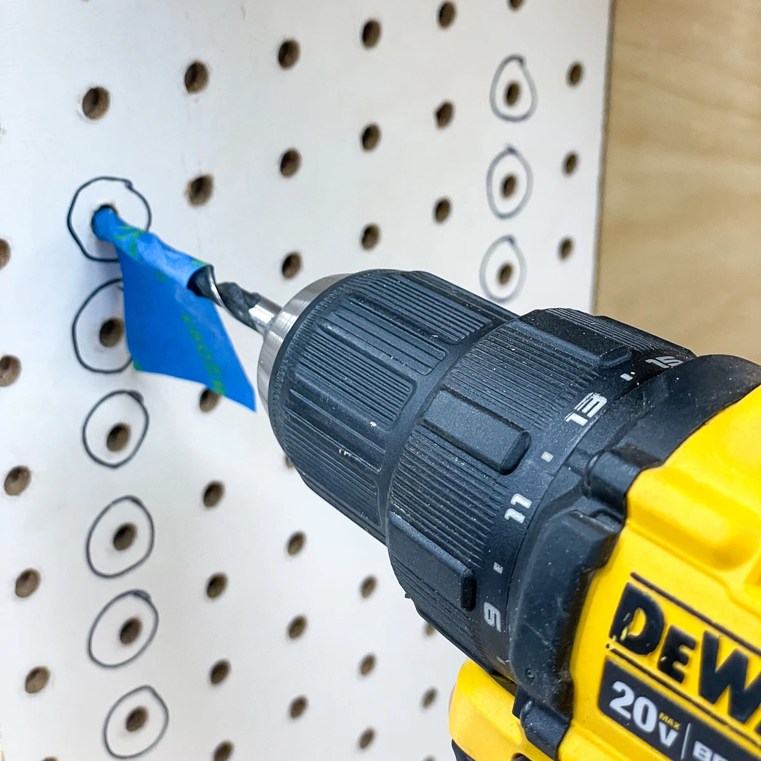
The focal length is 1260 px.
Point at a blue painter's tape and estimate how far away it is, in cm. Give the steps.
Location: (170, 313)
Edges: (102, 208), (251, 408)
Apparent span = √((251 - 102)² + (408 - 208)²) = 249 px
Actual span ≈ 5.1 cm
Distance = focal length · actual span / apparent span = 1260 · 5.1 / 249 = 25.8 cm
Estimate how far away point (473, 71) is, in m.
0.310
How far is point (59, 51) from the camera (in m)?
0.246
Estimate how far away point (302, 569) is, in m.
0.326
